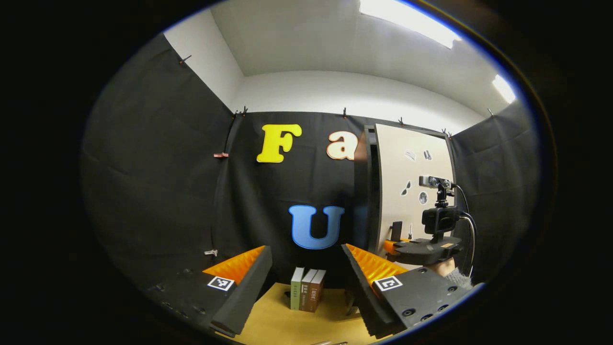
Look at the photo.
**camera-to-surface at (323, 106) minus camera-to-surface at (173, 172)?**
34 in

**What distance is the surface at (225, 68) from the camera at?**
58 in

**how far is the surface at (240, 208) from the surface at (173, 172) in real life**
19 in

